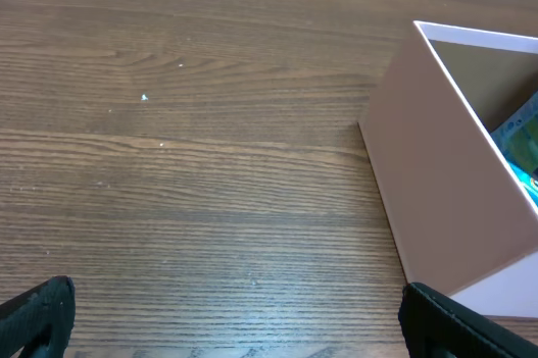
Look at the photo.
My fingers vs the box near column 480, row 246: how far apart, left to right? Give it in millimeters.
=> From here, 125 mm right.
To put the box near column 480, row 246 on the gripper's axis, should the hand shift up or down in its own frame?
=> The gripper should go down.
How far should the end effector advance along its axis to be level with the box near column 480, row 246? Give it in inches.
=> Around 2.6 in forward.
